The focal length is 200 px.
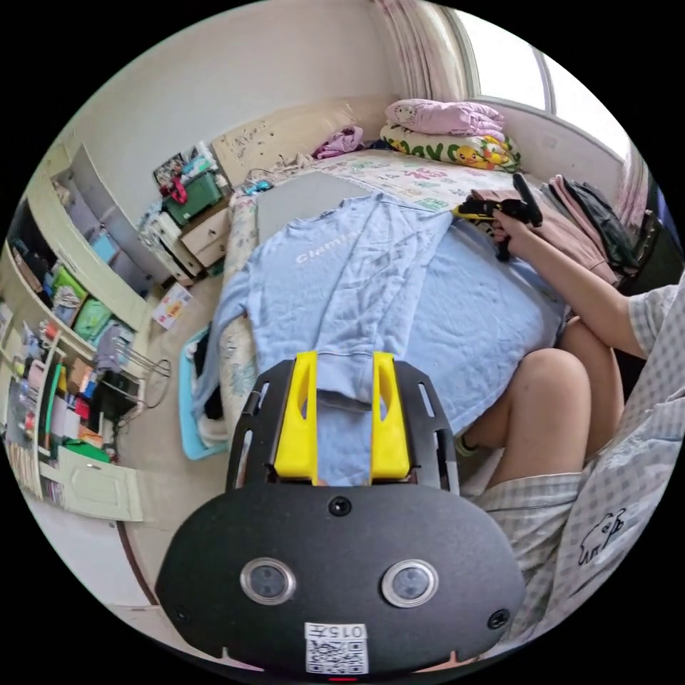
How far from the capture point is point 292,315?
1.239 feet

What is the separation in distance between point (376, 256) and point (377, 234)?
0.099 metres

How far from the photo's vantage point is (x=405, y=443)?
6.8 centimetres

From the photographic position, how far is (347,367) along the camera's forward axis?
29.7cm

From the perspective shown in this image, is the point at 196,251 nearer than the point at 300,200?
No

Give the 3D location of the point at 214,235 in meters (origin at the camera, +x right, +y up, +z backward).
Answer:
(-1.081, 0.937, -1.283)

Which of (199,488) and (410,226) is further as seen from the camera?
(199,488)

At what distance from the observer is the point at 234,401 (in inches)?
13.15

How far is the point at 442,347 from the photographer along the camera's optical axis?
27.7 centimetres

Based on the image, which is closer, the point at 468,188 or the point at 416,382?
the point at 416,382

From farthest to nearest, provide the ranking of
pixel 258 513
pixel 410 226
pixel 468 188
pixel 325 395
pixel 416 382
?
pixel 468 188 > pixel 410 226 > pixel 325 395 > pixel 416 382 > pixel 258 513

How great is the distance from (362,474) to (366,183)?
3.369 ft

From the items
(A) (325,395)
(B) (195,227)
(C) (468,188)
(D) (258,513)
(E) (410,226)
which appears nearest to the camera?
(D) (258,513)

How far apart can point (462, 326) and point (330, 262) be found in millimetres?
312

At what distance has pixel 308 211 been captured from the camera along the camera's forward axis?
648 millimetres

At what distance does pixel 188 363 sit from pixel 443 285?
101.4 centimetres

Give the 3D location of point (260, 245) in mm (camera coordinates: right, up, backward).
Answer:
(-270, 326, -553)

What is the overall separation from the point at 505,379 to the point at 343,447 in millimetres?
265

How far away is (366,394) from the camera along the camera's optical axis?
0.879 feet

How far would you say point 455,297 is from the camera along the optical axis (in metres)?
0.316

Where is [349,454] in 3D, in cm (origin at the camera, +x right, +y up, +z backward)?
(0.5, -14.0, -24.3)

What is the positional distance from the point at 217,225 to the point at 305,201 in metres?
1.060

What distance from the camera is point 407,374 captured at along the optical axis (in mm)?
99
